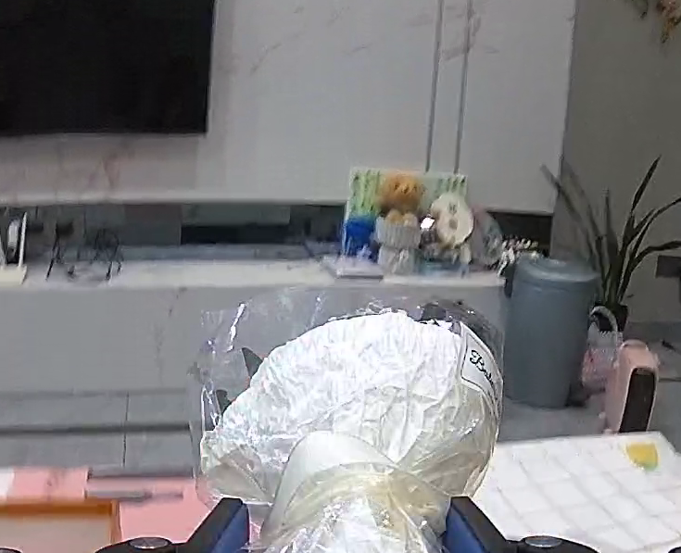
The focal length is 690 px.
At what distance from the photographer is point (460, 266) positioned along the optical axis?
6.873ft

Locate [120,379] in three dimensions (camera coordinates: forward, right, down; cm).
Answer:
(178.5, -59.0, 26.7)

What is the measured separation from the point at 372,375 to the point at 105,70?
179.7 centimetres

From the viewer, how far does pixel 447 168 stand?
216.1 centimetres

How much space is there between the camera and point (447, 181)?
2.153 m

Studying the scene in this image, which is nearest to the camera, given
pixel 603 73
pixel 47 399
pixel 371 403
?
pixel 371 403

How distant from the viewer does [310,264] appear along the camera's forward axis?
2.020 metres

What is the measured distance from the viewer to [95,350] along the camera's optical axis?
175.1 centimetres

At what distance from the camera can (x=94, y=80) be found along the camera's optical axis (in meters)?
1.732

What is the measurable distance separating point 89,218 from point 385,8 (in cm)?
106.3

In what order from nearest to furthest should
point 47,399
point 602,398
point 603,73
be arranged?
1. point 47,399
2. point 602,398
3. point 603,73

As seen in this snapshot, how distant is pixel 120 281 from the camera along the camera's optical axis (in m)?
1.786

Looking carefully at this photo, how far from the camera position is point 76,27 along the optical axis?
1680 millimetres

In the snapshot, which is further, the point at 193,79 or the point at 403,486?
the point at 193,79

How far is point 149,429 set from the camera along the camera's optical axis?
63.94 inches

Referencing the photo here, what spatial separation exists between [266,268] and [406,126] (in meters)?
0.612

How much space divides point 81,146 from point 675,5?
2.099 meters

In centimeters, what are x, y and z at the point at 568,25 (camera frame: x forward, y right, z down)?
(214.4, 75.5, -85.7)

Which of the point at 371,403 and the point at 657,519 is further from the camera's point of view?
the point at 657,519

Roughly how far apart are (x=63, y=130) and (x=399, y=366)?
1.809 metres

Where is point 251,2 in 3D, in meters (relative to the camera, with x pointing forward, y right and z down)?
(1.873, -0.253, -0.789)

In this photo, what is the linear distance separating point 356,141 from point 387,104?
0.149m

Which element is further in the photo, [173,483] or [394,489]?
[173,483]
